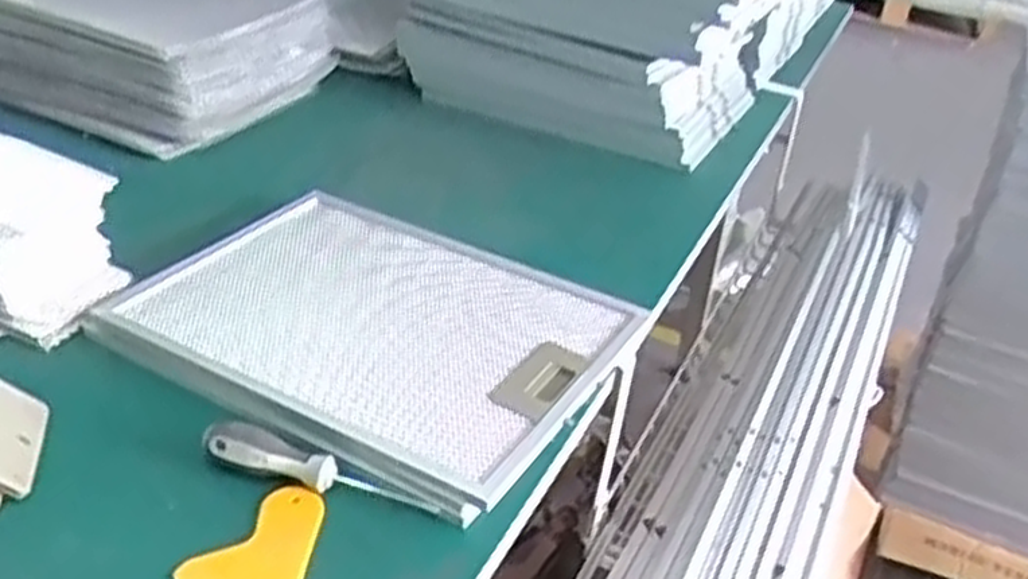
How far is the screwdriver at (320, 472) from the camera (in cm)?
66.2
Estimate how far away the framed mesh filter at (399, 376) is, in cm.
80.0
